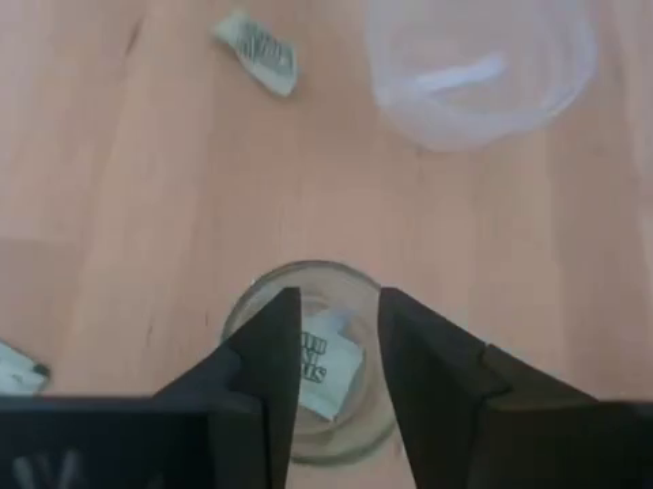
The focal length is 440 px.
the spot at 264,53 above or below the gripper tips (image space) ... above
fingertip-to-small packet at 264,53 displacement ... left: 27 millimeters, up: 68 millimeters, forward: 170 millimeters
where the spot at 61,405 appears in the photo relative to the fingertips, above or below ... below
